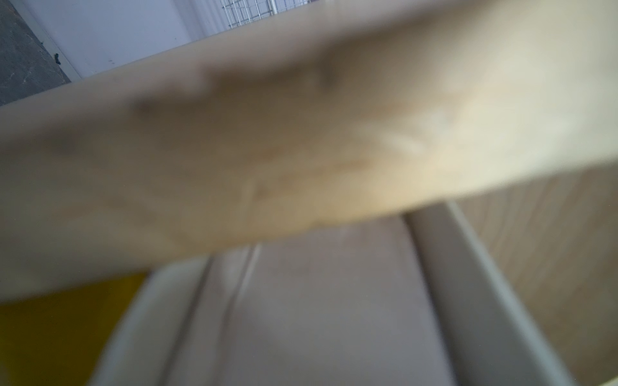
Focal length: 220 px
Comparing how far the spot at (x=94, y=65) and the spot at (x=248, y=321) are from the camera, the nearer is the spot at (x=248, y=321).
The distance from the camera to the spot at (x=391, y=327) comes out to 0.063 meters.
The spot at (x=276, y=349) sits 0.062 meters from the camera.
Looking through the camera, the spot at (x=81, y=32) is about 0.303 meters away.
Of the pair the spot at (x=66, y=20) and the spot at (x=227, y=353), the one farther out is the spot at (x=66, y=20).
